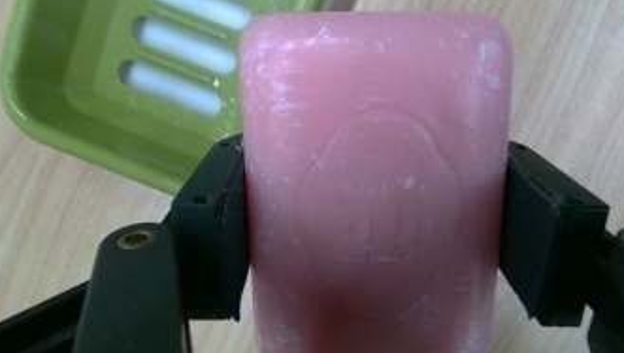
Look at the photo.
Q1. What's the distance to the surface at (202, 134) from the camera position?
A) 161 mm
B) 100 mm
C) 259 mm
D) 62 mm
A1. A

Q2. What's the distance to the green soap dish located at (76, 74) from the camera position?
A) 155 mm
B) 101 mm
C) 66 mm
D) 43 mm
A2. A

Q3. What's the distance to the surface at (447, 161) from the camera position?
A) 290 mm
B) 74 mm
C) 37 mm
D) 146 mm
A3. B

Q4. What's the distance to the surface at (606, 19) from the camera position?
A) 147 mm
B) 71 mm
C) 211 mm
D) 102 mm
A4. A

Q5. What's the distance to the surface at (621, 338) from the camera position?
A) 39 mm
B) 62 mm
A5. B

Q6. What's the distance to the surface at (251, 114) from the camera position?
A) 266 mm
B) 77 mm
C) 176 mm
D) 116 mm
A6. B

